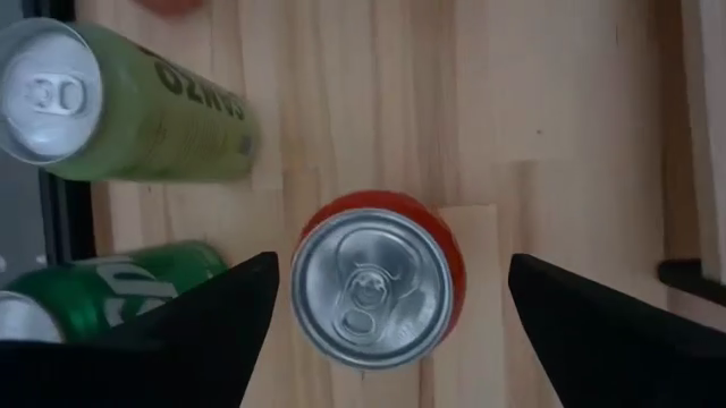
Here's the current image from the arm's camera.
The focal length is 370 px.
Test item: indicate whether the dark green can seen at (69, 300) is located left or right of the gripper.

Left.

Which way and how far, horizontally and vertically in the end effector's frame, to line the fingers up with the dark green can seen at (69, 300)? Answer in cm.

Left 12.8 centimetres / down 2.9 centimetres.

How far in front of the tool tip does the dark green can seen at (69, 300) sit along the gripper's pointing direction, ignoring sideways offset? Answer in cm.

~2.7 centimetres.

